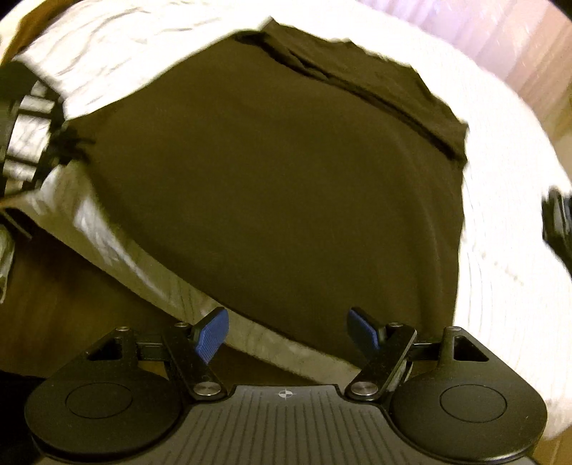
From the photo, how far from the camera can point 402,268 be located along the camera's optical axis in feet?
0.82

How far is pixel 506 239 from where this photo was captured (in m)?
0.34

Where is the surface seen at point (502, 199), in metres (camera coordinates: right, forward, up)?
(0.429, 0.382, 0.098)

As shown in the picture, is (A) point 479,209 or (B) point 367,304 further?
(A) point 479,209

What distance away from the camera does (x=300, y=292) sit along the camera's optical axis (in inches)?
9.18

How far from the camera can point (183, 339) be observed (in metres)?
0.08

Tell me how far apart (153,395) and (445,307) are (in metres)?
0.28

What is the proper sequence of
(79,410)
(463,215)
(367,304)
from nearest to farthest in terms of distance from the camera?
(79,410)
(367,304)
(463,215)

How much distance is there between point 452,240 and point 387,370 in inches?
11.73

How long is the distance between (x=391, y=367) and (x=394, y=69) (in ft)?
2.16

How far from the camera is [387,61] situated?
0.50m

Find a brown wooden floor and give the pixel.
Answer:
(72,304)

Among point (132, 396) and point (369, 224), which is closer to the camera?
point (132, 396)

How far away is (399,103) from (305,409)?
0.52m

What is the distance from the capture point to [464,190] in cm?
35.7

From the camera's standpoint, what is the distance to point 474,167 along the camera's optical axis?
1.306 feet

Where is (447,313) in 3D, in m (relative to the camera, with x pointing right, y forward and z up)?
(0.173, 0.235, -0.064)

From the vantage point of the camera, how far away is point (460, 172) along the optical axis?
1.239 feet
